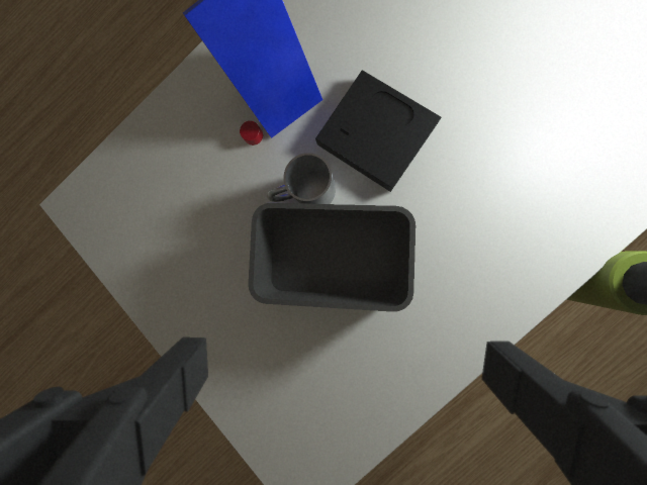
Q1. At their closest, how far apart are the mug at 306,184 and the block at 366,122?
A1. 3.1cm.

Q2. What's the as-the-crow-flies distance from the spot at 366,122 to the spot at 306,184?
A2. 13.3cm.

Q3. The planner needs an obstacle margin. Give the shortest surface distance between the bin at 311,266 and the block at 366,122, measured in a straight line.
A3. 3.8cm.

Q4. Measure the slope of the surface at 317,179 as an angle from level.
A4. 0 deg.

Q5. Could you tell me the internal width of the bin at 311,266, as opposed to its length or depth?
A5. 12.1cm.

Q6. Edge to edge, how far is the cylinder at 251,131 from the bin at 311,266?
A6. 12.6cm.

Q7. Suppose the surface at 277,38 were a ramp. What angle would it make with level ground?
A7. 67 deg.

